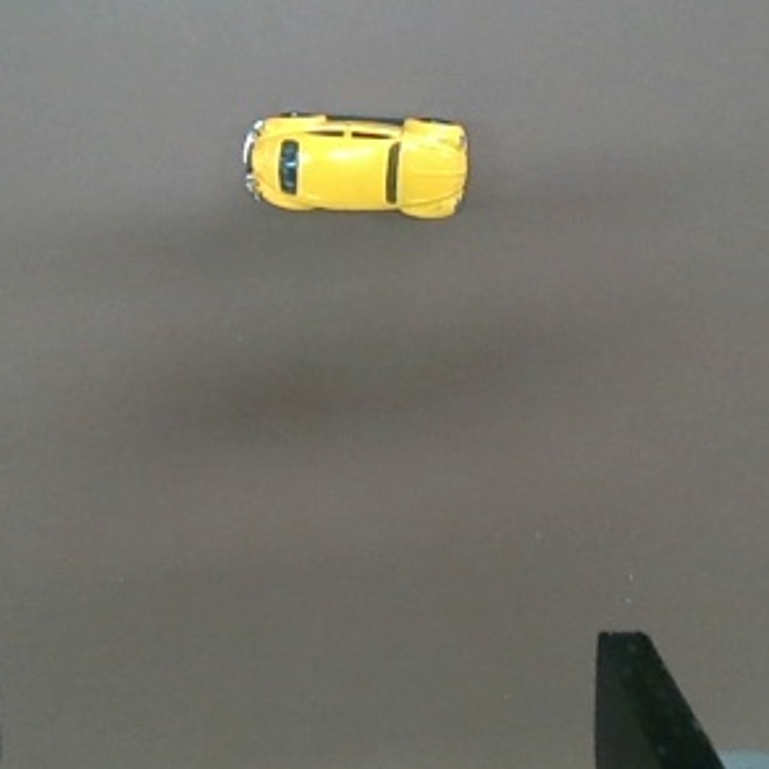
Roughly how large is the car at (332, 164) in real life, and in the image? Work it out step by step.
True size ≈ 11.0 cm
Endpoints: (244, 160), (467, 171)
Size in the image = √((467 − 244)² + (171 − 160)²) = 223 px
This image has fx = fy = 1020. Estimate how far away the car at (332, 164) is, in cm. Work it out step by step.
Distance from the camera = focal length × true size / size in the image = 1020 × 11.0 / 223 = 50.3 cm
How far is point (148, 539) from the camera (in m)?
0.567
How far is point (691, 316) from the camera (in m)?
0.543
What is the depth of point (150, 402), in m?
0.548
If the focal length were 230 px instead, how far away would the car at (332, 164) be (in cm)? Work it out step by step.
Distance from the camera = focal length × true size / size in the image = 230 × 11.0 / 223 = 11.3 cm
